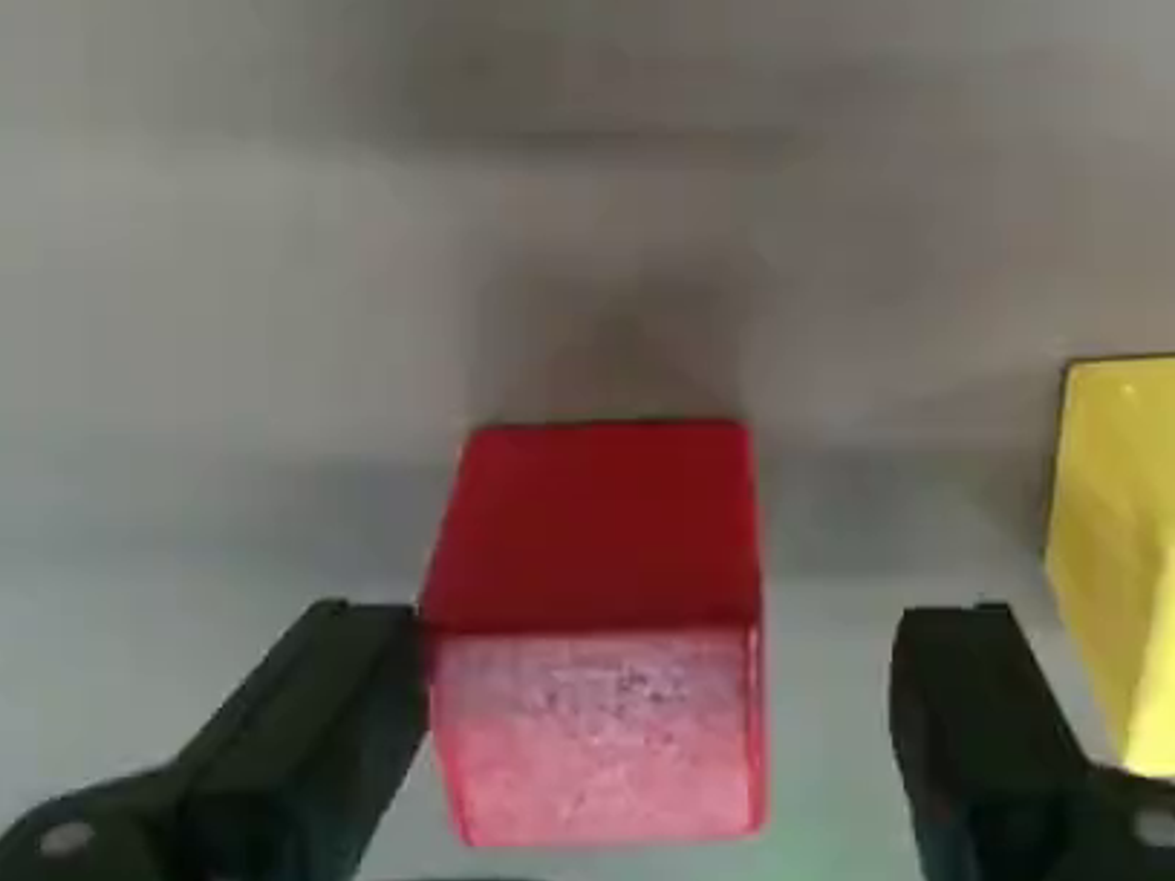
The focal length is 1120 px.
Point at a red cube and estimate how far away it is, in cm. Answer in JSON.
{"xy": [593, 599], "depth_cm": 15.2}
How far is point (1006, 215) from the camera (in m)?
0.182
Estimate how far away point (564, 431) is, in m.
0.191
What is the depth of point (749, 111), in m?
0.171
